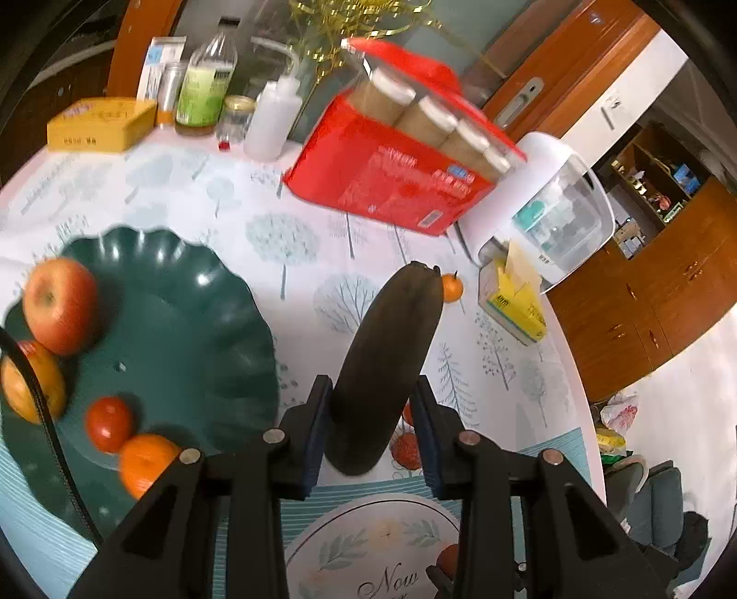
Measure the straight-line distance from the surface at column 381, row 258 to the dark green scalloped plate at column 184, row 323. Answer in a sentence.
As the crow flies, the surface at column 381, row 258 to the dark green scalloped plate at column 184, row 323 is 10 inches.
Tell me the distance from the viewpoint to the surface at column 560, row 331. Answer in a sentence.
Along the camera's viewing axis, the surface at column 560, row 331 is 24 inches out.
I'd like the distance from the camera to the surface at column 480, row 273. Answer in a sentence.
From the lens, the surface at column 480, row 273 is about 19 inches away.
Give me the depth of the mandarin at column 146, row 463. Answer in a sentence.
The mandarin at column 146, row 463 has a depth from the camera of 4 inches.
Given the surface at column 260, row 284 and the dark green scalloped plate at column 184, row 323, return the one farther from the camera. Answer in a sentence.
Comparing the surface at column 260, row 284 with the dark green scalloped plate at column 184, row 323, the object at greater depth is the surface at column 260, row 284.
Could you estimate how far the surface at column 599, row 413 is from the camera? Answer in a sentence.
The surface at column 599, row 413 has a depth from the camera of 50 inches.
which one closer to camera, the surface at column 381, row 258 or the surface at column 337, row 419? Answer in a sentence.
Of the surface at column 337, row 419 and the surface at column 381, row 258, the one nearer the lens is the surface at column 337, row 419.
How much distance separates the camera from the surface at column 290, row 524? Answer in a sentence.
The distance between the lens and the surface at column 290, row 524 is 6 inches.
